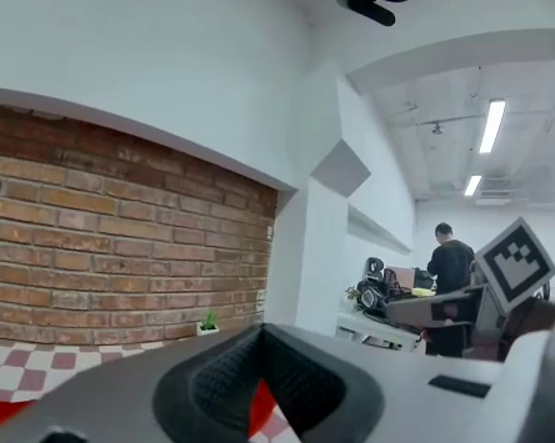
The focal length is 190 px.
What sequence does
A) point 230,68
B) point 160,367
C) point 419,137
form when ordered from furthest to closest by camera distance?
1. point 419,137
2. point 230,68
3. point 160,367

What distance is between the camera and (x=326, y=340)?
8.6 cm

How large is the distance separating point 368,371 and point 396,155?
3.817 meters

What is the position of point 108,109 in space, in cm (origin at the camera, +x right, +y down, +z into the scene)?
(-41.7, -29.7, 33.3)

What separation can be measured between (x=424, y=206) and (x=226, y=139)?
6016mm

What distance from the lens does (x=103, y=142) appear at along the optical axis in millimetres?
419

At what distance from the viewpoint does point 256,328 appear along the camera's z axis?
0.324ft

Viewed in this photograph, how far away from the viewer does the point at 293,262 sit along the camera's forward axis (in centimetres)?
82.7

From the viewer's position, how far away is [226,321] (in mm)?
722

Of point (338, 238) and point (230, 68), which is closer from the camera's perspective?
point (230, 68)

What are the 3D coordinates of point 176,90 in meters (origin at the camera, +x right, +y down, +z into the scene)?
(-0.296, -0.409, 0.470)

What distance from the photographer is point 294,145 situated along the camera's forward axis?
87.9cm

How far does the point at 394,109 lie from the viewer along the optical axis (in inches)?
83.99

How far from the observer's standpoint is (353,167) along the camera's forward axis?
3.060ft

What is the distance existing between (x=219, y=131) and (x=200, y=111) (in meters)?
0.089

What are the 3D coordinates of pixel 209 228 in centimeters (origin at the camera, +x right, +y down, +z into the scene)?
(-25.9, 2.7, 69.0)

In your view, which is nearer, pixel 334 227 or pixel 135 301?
pixel 135 301

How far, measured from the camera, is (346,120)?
2.699ft

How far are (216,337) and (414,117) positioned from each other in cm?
323.4

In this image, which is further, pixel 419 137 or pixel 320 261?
pixel 419 137

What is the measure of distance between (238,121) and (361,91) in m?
0.895

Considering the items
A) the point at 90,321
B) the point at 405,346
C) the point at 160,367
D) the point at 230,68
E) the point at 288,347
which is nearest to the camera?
the point at 160,367

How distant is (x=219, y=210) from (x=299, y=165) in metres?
0.435
